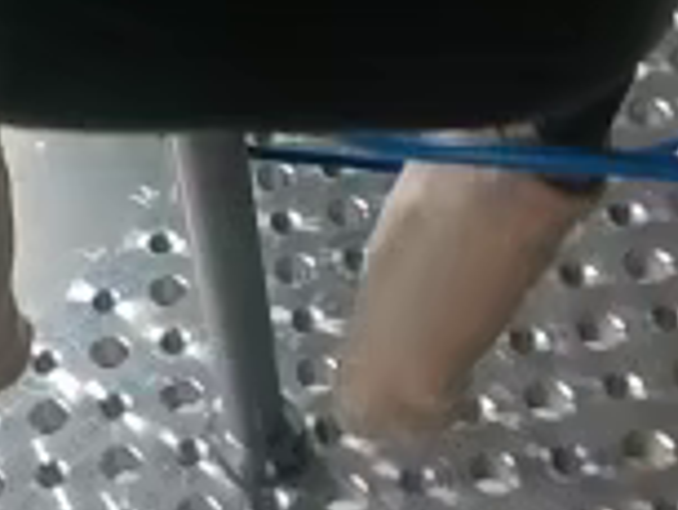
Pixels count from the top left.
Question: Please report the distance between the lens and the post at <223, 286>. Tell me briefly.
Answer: I'd say 22.3 cm.

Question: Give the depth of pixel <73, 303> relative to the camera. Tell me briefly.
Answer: 29.3 cm.

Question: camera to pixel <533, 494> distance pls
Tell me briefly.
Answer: I'd estimate 25.9 cm.

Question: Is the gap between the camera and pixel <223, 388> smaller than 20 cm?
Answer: No.

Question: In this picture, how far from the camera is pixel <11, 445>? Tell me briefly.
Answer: Roughly 27.1 cm from the viewpoint.

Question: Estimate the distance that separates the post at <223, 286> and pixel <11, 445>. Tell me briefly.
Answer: That's roughly 7.6 cm.

